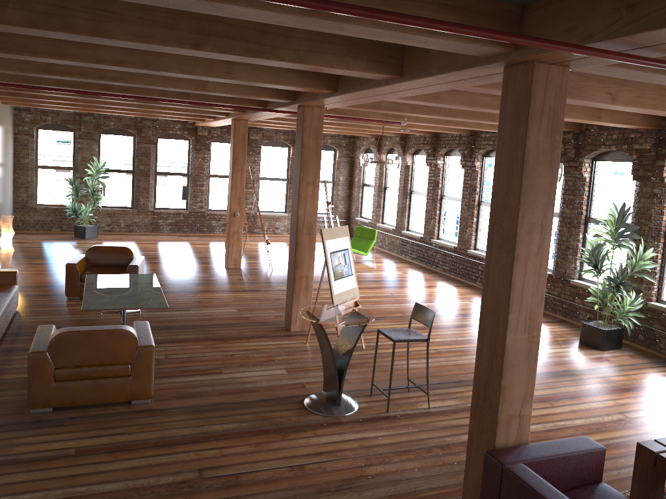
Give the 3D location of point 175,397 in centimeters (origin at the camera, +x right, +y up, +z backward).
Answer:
(-153, -170, -559)

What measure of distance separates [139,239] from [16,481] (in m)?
11.4

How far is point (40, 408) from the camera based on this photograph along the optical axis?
508cm

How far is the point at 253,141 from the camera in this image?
1671 cm

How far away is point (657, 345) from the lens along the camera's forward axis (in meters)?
8.04

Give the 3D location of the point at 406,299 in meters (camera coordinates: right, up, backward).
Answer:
(1.31, -1.37, -10.35)

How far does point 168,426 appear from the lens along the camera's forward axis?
16.4 ft

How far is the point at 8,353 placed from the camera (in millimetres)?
6435

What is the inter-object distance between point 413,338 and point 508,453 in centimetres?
200

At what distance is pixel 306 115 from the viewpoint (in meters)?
7.63

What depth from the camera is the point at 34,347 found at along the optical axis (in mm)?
5114

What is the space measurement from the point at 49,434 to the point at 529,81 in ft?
14.9

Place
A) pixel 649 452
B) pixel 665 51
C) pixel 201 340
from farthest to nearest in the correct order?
pixel 201 340 > pixel 649 452 > pixel 665 51

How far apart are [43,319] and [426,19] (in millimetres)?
7100

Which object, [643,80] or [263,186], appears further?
[263,186]

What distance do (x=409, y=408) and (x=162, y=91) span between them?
5579mm

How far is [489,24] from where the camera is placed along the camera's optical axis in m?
3.39

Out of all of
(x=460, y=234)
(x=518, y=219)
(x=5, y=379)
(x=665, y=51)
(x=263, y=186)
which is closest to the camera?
(x=665, y=51)

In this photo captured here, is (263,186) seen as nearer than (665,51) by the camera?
No

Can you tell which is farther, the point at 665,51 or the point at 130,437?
the point at 130,437

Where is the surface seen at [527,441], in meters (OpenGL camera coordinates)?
(1.32, -1.49, -3.92)

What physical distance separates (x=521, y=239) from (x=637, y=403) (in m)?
3.77

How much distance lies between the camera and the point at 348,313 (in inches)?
221
